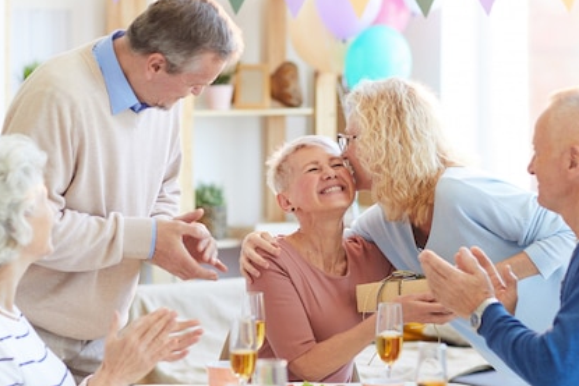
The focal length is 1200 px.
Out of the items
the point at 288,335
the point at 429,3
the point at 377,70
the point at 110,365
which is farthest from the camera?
the point at 377,70

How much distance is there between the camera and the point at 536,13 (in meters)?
5.40

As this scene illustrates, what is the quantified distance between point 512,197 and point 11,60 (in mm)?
3171

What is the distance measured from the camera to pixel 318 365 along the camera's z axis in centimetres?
259

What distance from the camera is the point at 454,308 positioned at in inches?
89.0

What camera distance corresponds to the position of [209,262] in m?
2.91

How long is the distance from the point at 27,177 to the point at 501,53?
3698 millimetres

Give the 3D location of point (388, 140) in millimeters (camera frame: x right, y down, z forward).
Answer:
(221, -118, 2668)

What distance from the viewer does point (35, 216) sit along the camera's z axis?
7.01ft

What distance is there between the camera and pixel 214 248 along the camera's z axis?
2.87 m

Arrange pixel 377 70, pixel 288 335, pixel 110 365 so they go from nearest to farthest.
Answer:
1. pixel 110 365
2. pixel 288 335
3. pixel 377 70

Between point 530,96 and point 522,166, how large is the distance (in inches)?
12.8

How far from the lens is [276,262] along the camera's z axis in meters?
2.68

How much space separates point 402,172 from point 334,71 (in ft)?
9.40

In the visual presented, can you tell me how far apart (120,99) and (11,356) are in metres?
0.93

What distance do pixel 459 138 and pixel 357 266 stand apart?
1.27ft

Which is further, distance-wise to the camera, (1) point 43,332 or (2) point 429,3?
(2) point 429,3

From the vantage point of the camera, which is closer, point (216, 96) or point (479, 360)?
point (479, 360)

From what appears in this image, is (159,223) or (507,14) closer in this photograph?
(159,223)

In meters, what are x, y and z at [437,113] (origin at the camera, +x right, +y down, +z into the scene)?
(0.34, -0.18, 2.74)

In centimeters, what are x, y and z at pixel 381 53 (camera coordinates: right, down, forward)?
(38, -58, 498)

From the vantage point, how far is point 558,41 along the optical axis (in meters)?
5.29

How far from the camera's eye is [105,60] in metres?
2.85
